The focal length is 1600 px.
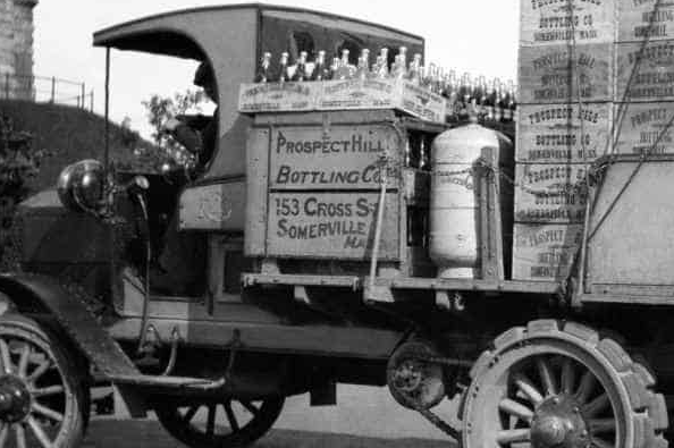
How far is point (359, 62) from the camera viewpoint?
941 cm

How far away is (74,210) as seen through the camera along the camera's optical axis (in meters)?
10.8

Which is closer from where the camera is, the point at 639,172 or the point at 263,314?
the point at 639,172

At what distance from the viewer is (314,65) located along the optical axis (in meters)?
9.41

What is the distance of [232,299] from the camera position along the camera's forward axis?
9.78 meters

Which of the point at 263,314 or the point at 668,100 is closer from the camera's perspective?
the point at 668,100

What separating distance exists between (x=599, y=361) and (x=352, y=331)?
184 centimetres

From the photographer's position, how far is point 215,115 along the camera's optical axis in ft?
33.5

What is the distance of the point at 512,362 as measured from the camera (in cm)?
826

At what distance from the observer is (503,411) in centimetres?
851

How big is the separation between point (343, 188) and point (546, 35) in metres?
1.46

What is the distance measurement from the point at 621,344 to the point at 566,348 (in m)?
0.30

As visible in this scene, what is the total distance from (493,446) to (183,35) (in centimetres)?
353

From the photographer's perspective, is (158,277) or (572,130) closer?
(572,130)

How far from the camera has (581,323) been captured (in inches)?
332

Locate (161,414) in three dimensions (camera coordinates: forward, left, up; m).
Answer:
(11.36, 1.23, -1.34)

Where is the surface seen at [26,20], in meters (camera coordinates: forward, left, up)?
(69.86, 13.32, 8.75)

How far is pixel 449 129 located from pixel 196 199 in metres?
1.94

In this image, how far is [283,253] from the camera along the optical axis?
9195 mm

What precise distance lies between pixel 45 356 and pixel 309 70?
99.4 inches

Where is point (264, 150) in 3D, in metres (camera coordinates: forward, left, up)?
(9.29, 0.41, 0.43)
